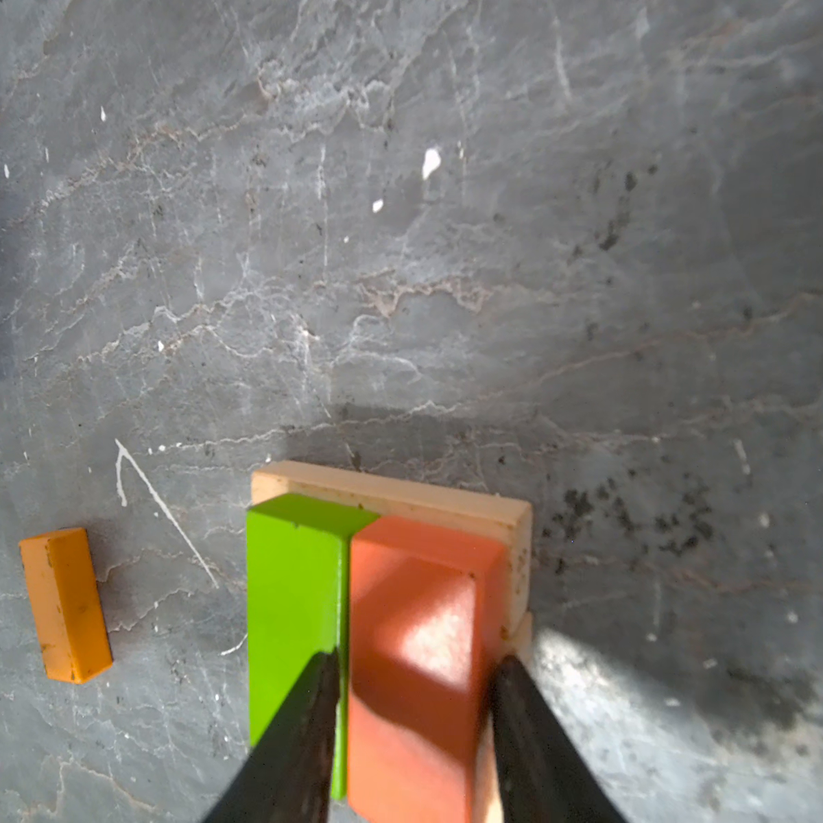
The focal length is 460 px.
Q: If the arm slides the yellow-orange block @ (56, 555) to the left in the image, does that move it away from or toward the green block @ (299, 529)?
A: Away from.
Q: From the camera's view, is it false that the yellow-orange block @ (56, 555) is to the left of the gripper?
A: No.
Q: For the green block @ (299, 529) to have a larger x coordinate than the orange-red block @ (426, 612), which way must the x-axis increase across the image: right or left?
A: Left.
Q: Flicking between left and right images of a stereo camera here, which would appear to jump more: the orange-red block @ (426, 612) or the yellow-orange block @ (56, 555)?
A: The orange-red block.
